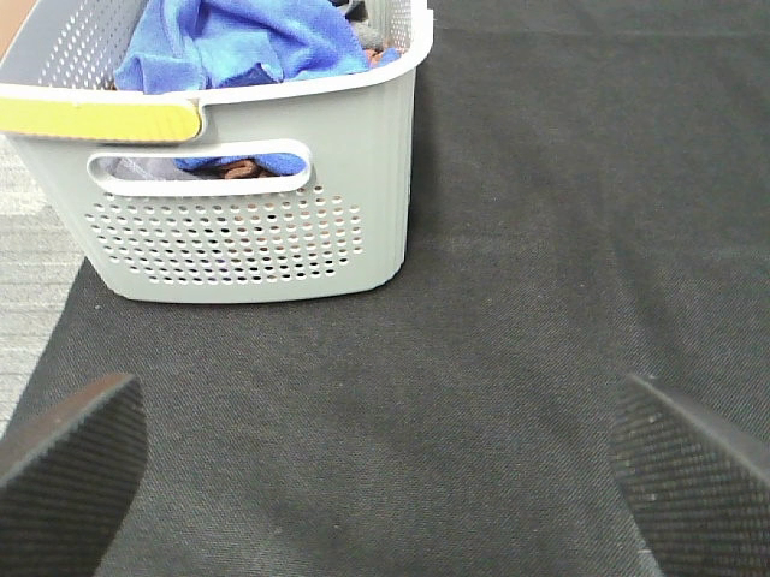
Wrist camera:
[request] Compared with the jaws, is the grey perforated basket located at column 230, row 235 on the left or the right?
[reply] I'm going with left.
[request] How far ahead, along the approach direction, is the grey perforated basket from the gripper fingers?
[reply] About 25.4cm along the axis.
